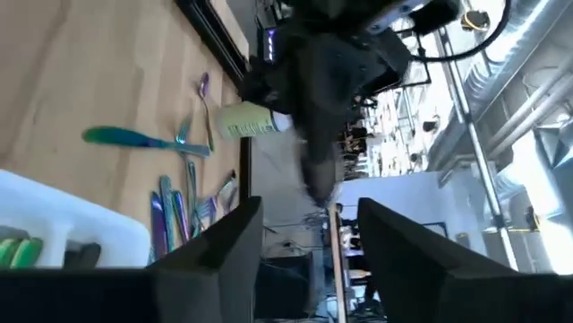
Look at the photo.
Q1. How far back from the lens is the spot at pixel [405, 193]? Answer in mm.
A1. ~4403 mm

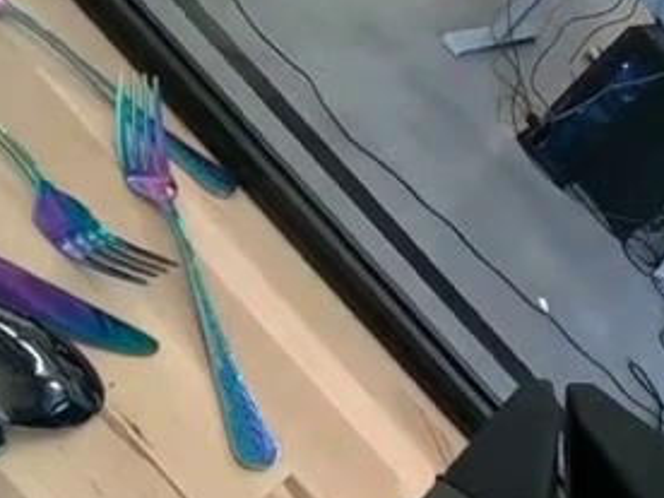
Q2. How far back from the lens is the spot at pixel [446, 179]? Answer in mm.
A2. ~2021 mm

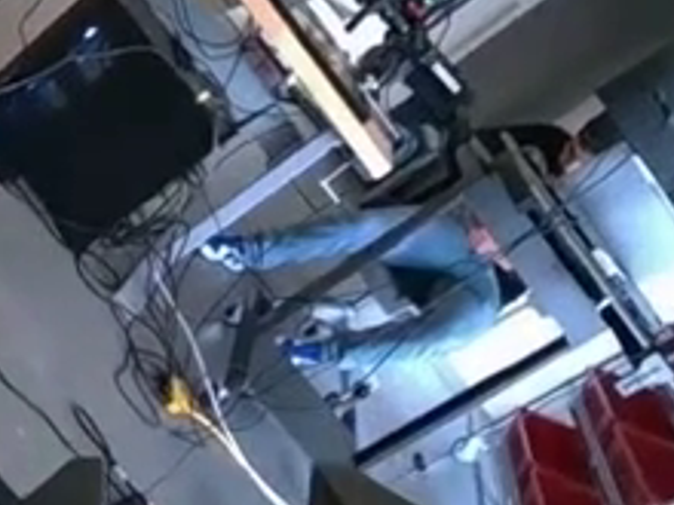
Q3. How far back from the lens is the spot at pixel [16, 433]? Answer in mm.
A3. ~1779 mm

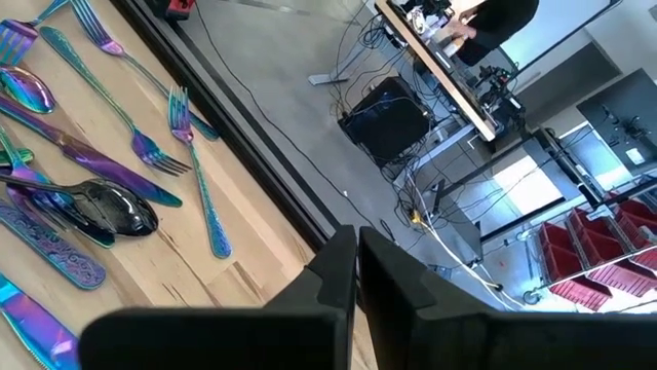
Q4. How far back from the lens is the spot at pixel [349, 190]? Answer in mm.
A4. ~2034 mm

